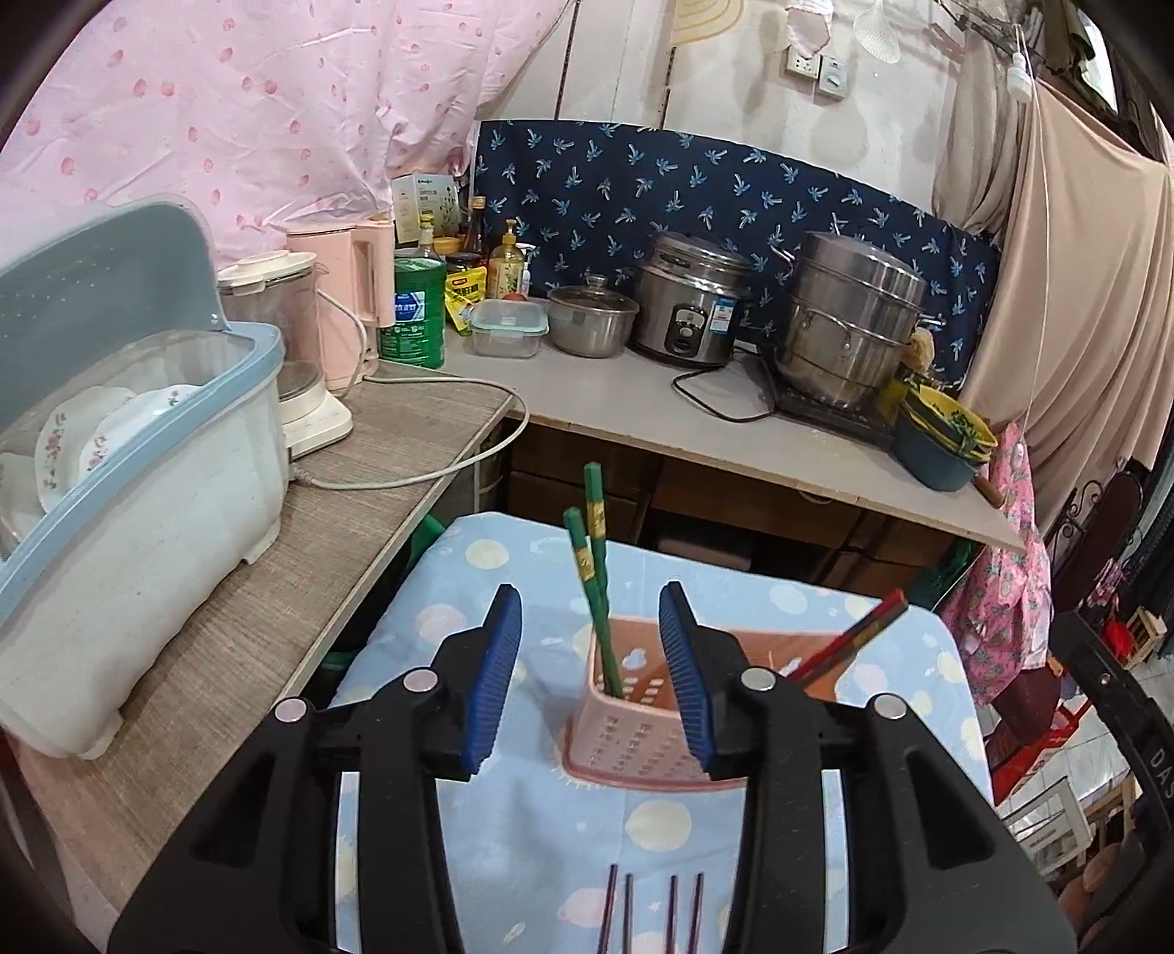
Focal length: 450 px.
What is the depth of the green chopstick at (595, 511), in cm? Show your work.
Actual span ~ 6.8 cm
Edges: (592, 462), (600, 589)
Apparent span = sqrt((600 - 592)**2 + (589 - 462)**2) = 127 px
Distance = focal length * actual span / apparent span = 450 * 6.8 / 127 = 24.1 cm
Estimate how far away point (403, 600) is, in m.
0.405
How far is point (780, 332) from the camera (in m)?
0.827
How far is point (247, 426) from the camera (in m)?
0.257
